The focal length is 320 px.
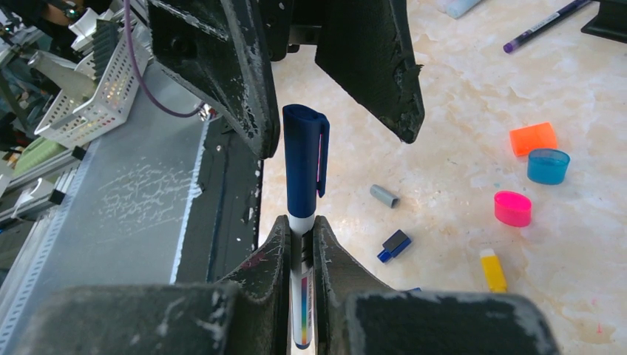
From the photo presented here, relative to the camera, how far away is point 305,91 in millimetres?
484

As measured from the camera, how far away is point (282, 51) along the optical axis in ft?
0.483

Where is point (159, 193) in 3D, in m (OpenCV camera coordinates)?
(-0.251, 0.022, 0.517)

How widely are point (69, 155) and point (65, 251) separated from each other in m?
0.267

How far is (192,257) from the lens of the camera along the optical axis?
0.410 metres

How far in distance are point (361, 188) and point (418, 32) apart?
24.5cm

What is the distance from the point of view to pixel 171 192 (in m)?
0.503

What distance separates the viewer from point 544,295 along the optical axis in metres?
0.230

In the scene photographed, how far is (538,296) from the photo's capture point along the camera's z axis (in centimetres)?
23.1

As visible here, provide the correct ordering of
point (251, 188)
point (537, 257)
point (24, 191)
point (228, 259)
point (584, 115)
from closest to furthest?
point (537, 257)
point (584, 115)
point (228, 259)
point (251, 188)
point (24, 191)

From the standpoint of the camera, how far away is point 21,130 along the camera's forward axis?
8.868 feet

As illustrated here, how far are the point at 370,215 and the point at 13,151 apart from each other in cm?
357.9

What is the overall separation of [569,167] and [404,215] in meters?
0.142

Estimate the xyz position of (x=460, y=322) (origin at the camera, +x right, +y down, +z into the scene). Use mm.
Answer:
(15, 15, 33)

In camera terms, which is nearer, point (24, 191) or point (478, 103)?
point (478, 103)

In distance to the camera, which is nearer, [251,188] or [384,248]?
[384,248]

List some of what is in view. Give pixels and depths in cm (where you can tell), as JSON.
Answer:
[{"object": "yellow cap", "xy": [492, 270], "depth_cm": 24.4}, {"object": "grey cap", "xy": [384, 196], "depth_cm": 32.2}, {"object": "white-barrelled pen", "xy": [302, 296]}, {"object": "blue cap", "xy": [395, 245], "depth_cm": 28.8}]

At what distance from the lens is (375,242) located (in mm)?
311
